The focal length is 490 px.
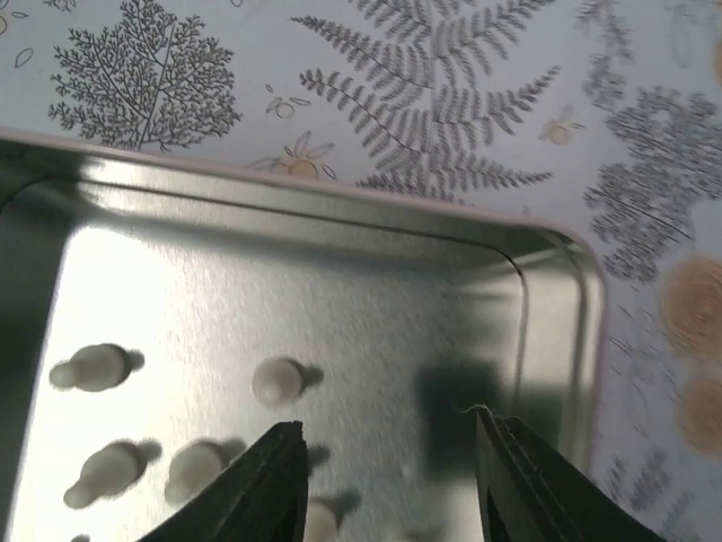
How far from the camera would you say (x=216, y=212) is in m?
0.169

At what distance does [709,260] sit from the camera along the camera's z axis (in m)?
0.185

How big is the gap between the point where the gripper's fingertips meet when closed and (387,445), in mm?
76

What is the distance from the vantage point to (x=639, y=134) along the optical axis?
0.186 meters

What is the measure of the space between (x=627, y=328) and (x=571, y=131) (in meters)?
0.080

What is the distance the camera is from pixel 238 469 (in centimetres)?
7.3

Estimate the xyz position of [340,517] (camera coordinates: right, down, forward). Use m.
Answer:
(-0.007, 0.083, 0.163)

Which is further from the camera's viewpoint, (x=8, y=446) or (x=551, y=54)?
(x=551, y=54)

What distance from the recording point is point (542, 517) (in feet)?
0.210

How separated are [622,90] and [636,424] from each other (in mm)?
131

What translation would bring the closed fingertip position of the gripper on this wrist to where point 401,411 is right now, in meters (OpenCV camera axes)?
(0.006, 0.014, 0.073)

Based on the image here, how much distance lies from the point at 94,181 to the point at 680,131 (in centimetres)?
22.1

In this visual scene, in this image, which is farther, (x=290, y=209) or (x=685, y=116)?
(x=685, y=116)

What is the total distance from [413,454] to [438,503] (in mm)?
19

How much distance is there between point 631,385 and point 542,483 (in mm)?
137

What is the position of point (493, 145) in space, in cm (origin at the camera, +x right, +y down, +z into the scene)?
(5.1, -4.8, 18.2)

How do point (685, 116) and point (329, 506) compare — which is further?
point (685, 116)

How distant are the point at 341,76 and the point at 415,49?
0.031 meters

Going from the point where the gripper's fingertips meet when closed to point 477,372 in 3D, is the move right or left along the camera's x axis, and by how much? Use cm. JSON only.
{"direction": "right", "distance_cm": 3.4}

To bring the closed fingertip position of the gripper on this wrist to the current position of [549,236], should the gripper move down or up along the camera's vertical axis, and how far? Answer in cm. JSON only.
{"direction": "up", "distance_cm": 4.4}

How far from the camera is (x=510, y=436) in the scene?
0.082 m

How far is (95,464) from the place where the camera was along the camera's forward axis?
0.493 ft

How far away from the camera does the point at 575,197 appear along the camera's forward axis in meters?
0.183

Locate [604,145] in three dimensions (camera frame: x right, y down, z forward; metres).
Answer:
(0.096, -0.050, 0.185)

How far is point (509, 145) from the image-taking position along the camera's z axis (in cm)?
18.2
